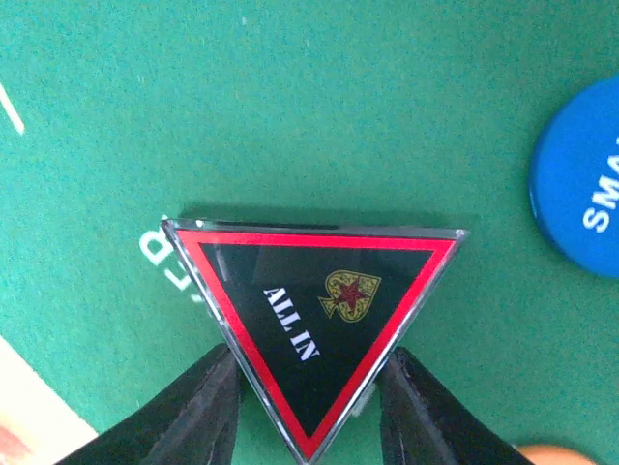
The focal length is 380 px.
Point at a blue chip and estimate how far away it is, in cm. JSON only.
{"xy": [574, 170], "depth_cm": 9.0}
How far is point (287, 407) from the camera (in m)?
0.085
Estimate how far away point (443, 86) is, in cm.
9.0
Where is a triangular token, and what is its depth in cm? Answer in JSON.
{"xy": [312, 305], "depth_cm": 8.2}
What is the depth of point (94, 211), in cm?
9.2
